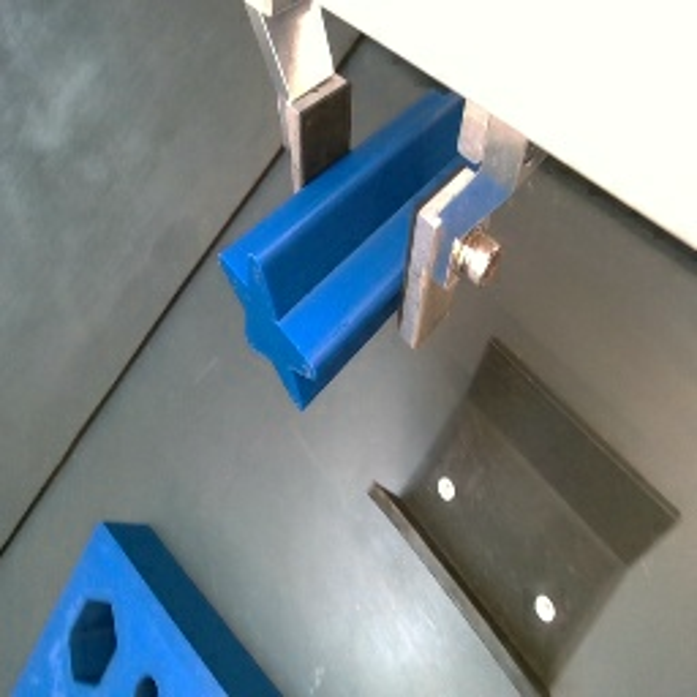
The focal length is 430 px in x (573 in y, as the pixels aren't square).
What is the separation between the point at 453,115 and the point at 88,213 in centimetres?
33.7

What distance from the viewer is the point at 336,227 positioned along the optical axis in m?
0.135

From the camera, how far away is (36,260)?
36.5 centimetres

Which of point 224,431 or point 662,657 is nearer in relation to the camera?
point 662,657

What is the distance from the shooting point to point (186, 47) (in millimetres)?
366

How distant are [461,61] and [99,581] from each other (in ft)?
1.123

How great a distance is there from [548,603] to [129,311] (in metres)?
0.378

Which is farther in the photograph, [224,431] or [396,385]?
[224,431]

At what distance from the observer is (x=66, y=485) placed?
0.401m

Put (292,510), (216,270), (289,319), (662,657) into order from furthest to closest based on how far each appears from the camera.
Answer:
(216,270) > (292,510) > (662,657) > (289,319)

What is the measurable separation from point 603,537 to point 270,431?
235 millimetres

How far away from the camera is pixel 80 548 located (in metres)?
0.378

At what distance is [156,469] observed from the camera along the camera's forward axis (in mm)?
372

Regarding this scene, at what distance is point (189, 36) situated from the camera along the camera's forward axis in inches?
14.39

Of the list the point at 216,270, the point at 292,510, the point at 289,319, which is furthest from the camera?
the point at 216,270

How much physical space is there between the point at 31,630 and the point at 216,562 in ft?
0.624

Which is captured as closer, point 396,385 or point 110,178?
point 396,385

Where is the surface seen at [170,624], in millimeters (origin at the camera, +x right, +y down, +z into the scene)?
(-112, 135, 279)

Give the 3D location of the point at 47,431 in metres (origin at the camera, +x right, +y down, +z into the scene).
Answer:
(-0.273, 0.056, 0.394)

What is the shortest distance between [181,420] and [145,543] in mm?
81

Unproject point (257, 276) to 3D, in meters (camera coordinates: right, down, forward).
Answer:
(-0.024, -0.016, 0.121)

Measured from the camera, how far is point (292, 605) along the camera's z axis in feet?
1.007

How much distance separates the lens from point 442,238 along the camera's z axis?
0.110 meters
